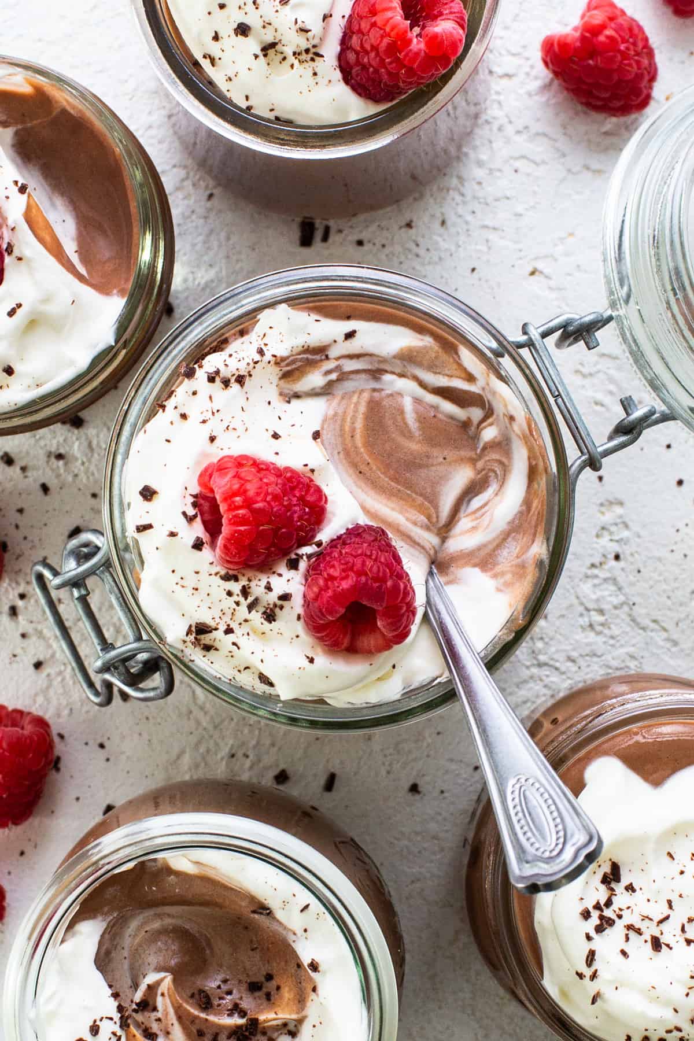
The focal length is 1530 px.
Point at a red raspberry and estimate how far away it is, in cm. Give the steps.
Pixel: (257, 510)
Edges: (198, 503), (325, 517)
Span in pixels = √((325 − 198)² + (517 − 503)²) = 128 px
Physical span ≈ 2.1 cm
Distance = focal length × physical span / span in pixels = 1530 × 2.1 / 128 = 25.1 cm
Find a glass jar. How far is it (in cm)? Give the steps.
Pixel: (191, 348)
Edges: (58, 635), (579, 335)
Span in pixels = √((579 − 58)² + (635 − 335)²) = 601 px
Physical span ≈ 11.3 cm
Distance = focal length × physical span / span in pixels = 1530 × 11.3 / 601 = 28.8 cm
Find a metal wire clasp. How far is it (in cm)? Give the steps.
Pixel: (110, 656)
Edges: (62, 552), (141, 700)
Span in pixels = √((141 − 62)² + (700 − 552)²) = 168 px
Physical span ≈ 3.3 cm
Distance = focal length × physical span / span in pixels = 1530 × 3.3 / 168 = 30.1 cm
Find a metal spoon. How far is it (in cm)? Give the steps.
Pixel: (514, 767)
Edges: (429, 571), (564, 883)
Span in pixels = √((564 − 429)² + (883 − 571)²) = 340 px
Physical span ≈ 5.7 cm
Distance = focal length × physical span / span in pixels = 1530 × 5.7 / 340 = 25.6 cm
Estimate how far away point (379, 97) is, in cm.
28.5
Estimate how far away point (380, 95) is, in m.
0.285
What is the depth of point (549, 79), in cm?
33.2
